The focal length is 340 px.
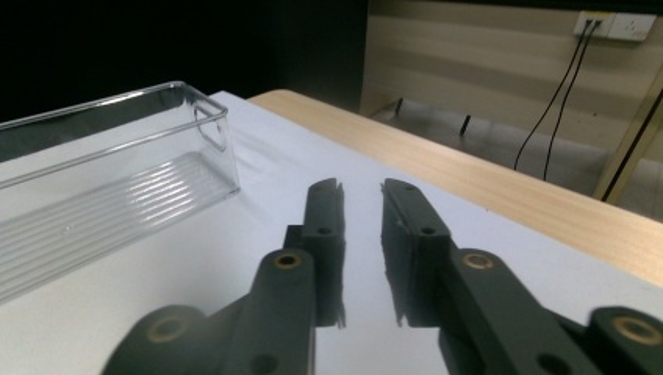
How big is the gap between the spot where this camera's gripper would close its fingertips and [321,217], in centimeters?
3.0

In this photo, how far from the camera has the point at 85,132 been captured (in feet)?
0.903

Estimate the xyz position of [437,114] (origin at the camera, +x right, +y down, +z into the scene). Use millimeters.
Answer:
(649, -441, 2076)

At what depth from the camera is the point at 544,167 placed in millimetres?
1466

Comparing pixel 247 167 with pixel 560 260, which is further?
pixel 247 167

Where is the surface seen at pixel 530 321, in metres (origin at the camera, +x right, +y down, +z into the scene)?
(0.032, 0.021, 0.054)

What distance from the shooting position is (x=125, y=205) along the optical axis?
278 mm

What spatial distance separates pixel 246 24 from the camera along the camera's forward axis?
89.6 cm

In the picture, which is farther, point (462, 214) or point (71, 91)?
point (71, 91)

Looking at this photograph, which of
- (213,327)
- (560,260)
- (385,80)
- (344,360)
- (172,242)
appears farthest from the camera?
(385,80)

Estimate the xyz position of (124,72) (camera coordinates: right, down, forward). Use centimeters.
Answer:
(-43.8, -24.3, 71.7)

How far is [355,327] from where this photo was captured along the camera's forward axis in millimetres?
185

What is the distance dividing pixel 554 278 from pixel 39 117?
0.372 metres

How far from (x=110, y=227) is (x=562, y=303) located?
0.307 meters

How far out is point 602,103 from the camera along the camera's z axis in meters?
1.099

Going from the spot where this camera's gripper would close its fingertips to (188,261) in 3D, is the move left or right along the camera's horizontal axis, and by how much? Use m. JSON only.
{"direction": "left", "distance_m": 0.105}

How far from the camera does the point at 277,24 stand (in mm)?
951

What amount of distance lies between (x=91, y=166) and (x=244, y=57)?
80.4 centimetres

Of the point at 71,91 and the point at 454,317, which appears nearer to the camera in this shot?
the point at 454,317

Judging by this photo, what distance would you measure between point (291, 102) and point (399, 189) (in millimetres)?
444

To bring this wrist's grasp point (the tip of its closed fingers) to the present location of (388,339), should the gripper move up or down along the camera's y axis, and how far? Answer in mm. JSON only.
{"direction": "down", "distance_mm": 74}

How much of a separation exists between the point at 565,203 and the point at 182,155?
31.6cm

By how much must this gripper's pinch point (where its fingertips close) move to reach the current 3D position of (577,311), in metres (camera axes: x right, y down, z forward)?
(0.128, 0.062, 0.074)

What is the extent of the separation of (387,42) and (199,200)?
1440mm

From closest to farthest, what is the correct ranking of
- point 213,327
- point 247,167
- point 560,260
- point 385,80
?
1. point 213,327
2. point 560,260
3. point 247,167
4. point 385,80

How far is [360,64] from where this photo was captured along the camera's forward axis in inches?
51.49

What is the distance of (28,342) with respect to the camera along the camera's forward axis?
0.606ft
